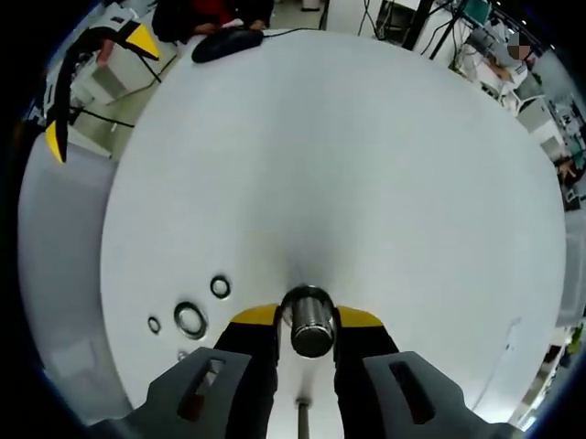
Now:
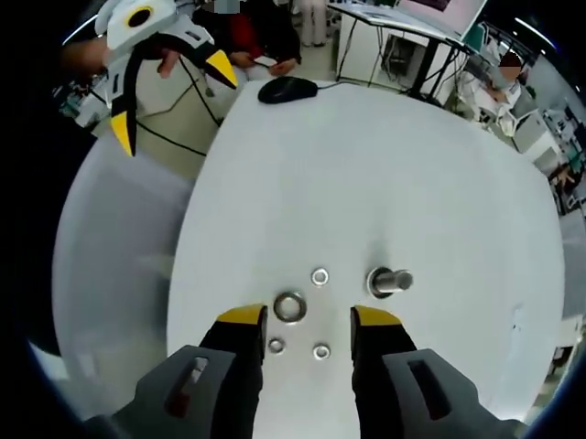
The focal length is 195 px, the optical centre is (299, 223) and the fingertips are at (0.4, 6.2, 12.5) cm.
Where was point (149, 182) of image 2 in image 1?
[81, 175]
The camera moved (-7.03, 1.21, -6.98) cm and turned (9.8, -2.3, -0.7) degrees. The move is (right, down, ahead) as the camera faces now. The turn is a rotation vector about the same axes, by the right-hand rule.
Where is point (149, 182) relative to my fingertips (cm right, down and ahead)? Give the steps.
Same point in image 1: (81, 175)
Lens distortion: too large to triangulate
Depth by eye ≈ 20.8 cm
Right of the camera ≈ -20.9 cm
Down from the camera ≈ -5.8 cm
From the fingertips = (right, down, depth) - fingertips = (-20.9, -5.8, 20.8) - (0.4, 6.2, 12.5) = (-21.3, -12.0, 8.3) cm
Between the fingers? no
